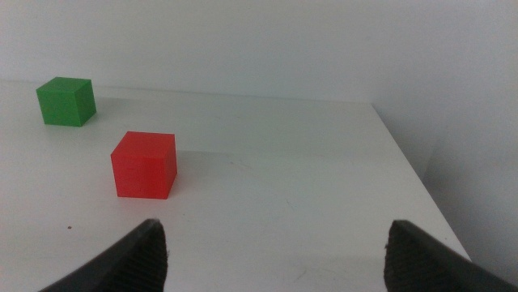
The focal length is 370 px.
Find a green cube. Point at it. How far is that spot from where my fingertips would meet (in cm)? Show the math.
Where the fingertips would meet: at (279, 242), depth ≈ 11.9 cm
Green cube: at (65, 100), depth ≈ 48.9 cm
Ahead = object depth − fingertip depth = 48.9 − 11.9 = 37.0 cm
Right of the fingertips ≈ -26.3 cm
Down from the fingertips ≈ -9.0 cm
Distance = √(ahead² + right² + down²) = √(37.0² + (-26.3)² + (-9.0)²) = 46.3 cm
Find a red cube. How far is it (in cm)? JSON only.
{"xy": [145, 165], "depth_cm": 35.9}
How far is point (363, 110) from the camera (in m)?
0.62
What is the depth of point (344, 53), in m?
0.61
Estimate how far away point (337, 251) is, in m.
0.34
